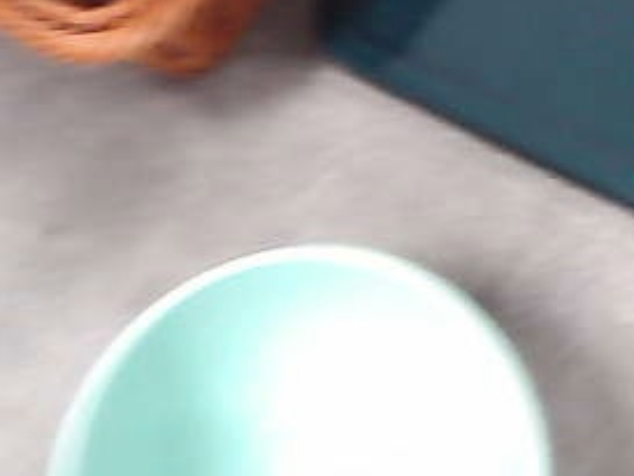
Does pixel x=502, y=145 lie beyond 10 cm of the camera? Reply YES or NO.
YES
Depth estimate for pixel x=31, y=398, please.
~34 cm
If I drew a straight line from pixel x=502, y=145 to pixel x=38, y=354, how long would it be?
~16 cm
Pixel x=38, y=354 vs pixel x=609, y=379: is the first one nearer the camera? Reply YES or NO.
NO
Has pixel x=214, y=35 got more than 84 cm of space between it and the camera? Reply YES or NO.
NO
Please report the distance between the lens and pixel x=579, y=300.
~30 cm
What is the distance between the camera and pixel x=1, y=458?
~33 cm
